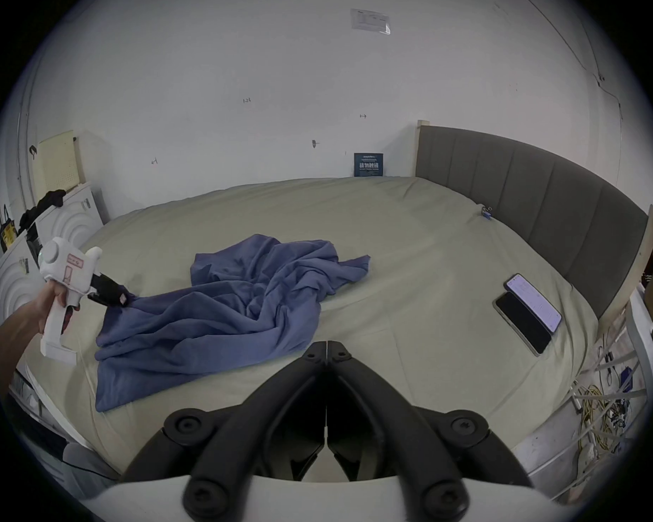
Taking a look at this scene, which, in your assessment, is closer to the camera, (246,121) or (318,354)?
(318,354)

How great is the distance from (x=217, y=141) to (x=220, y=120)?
0.406 feet

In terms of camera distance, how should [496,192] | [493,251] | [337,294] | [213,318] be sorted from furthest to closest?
[496,192] → [493,251] → [337,294] → [213,318]

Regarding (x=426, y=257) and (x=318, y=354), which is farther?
(x=426, y=257)

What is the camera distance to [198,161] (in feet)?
2.929

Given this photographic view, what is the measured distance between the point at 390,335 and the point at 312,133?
103.5 centimetres

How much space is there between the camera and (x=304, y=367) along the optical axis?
0.082 metres

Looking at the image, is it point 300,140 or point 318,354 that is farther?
point 300,140

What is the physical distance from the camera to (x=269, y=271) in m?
0.349

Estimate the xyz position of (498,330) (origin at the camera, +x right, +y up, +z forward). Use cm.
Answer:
(28.7, -11.8, 24.3)

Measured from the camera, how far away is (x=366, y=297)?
324 mm

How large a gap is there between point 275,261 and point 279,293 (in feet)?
0.257

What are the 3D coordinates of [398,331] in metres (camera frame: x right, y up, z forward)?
(0.105, -0.103, 0.269)

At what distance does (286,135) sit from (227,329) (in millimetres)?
1004

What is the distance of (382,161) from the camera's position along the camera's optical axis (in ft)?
3.452

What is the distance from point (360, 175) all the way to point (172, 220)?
98.2 cm

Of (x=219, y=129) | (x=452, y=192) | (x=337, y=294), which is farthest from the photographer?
(x=219, y=129)

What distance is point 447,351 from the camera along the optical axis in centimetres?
23.4

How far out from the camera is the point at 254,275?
0.351 meters

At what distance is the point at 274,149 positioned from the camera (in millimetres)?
946

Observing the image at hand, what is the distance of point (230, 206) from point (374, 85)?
37.97 inches

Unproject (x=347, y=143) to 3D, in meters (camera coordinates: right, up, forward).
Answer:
(0.112, 0.646, 0.977)

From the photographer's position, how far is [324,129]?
0.919 m
